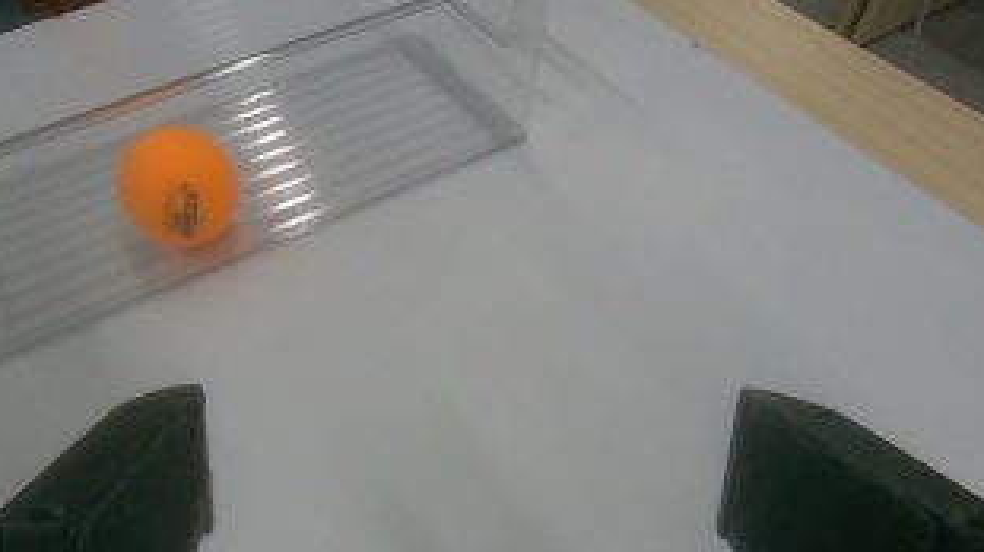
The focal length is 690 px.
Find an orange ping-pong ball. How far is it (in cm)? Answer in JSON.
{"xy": [176, 169], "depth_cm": 22.7}
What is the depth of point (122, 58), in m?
0.327
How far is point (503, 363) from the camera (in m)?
0.228
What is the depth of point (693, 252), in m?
0.253
